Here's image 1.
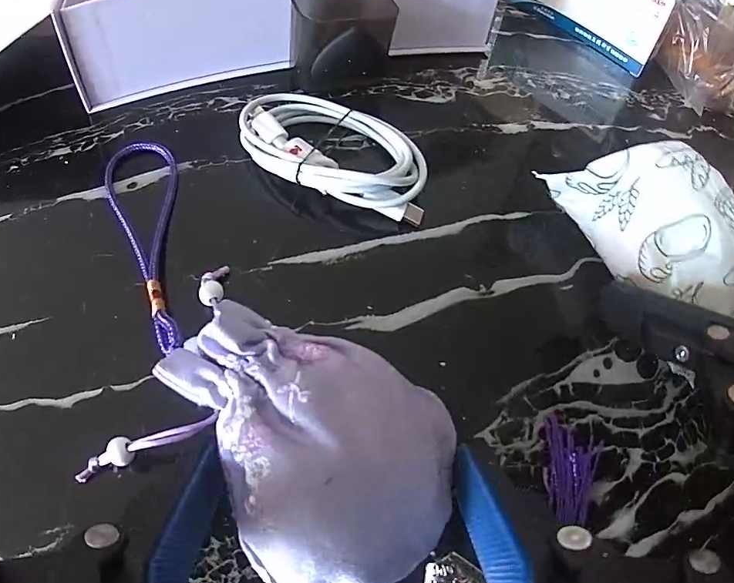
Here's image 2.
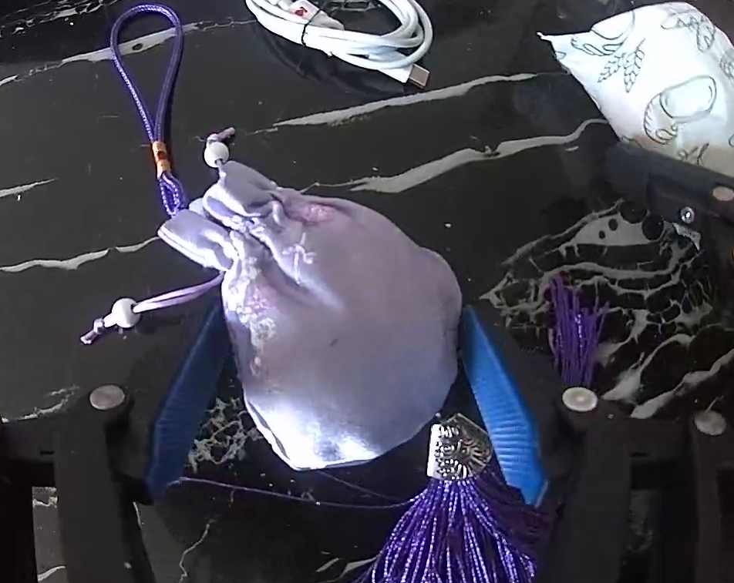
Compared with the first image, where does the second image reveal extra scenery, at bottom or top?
bottom

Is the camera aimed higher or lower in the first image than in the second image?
higher

